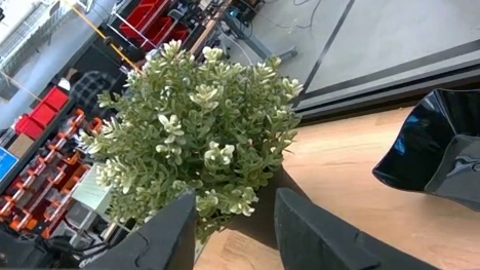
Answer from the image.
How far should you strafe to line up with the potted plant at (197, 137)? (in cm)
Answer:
1.2 centimetres left
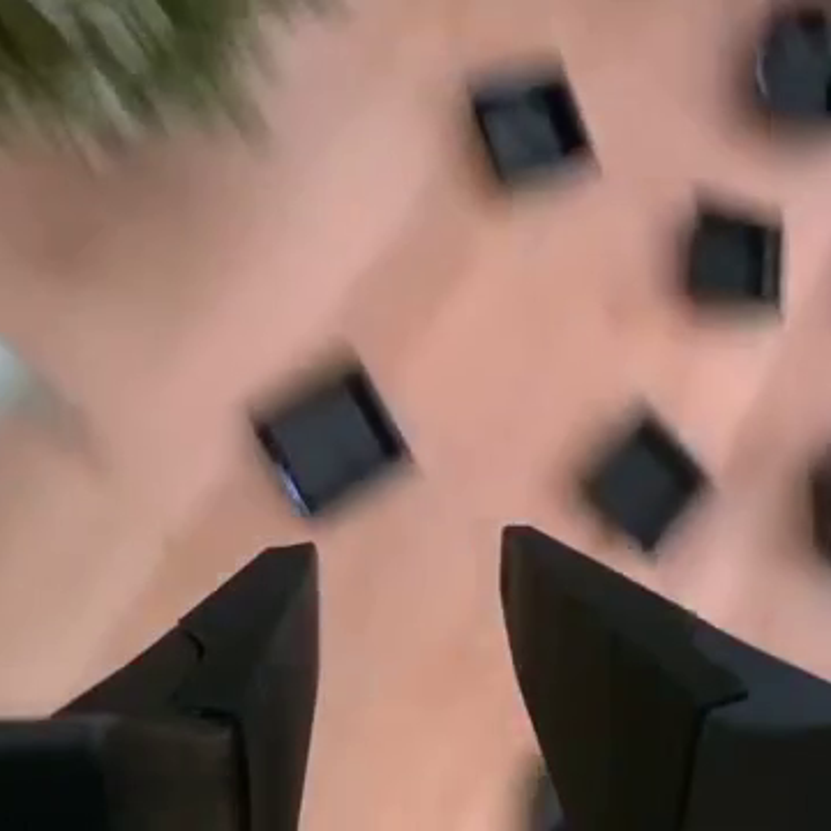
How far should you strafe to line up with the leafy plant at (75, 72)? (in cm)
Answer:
9.0 centimetres left
